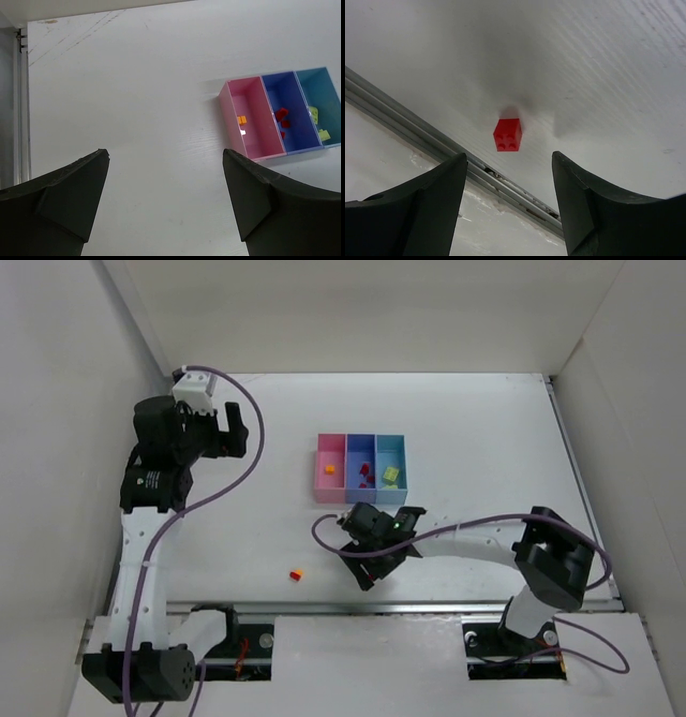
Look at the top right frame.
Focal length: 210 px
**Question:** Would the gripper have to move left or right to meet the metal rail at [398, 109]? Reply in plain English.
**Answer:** The metal rail at [398, 109] lies to the gripper's left.

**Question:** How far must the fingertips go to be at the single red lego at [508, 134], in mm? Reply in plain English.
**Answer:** The single red lego at [508, 134] sits 17 mm from the gripper's fingertips.

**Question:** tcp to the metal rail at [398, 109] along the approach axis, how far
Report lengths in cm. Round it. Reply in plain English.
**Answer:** Along the gripper's pointing direction, the metal rail at [398, 109] lies ahead of the fingertips by 4 cm.

